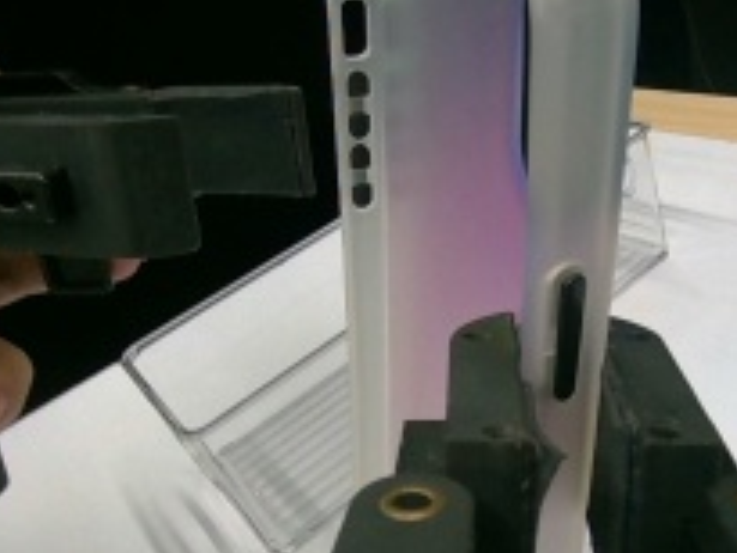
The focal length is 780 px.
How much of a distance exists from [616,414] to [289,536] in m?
0.28

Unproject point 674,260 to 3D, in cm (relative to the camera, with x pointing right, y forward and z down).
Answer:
(16.0, 39.1, -0.9)

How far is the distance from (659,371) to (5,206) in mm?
131

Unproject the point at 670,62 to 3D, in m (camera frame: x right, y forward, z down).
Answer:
(0.591, 1.486, -0.419)

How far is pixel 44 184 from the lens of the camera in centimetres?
15.9

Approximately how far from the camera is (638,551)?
7.2cm

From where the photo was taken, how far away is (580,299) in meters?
0.08

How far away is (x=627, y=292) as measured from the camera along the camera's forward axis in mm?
383

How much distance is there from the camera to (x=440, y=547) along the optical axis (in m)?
0.06

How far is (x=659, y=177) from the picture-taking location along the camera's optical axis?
1.536 feet

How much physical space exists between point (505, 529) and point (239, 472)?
0.33 m

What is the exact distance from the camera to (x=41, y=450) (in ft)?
1.56

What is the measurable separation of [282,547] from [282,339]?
16.8 centimetres

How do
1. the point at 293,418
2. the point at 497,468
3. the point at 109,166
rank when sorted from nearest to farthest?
the point at 497,468, the point at 109,166, the point at 293,418

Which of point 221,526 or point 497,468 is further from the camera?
point 221,526

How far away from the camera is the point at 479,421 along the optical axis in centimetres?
7.6

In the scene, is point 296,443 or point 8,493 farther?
point 8,493

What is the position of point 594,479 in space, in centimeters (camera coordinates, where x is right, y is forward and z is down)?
(2.6, 8.6, 2.3)

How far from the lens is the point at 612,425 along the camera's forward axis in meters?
0.08

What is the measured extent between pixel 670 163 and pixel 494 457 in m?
0.46

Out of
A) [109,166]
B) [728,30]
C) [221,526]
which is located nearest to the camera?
[109,166]

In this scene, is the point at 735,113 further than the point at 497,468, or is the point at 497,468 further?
the point at 735,113

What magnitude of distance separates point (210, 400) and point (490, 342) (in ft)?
1.23
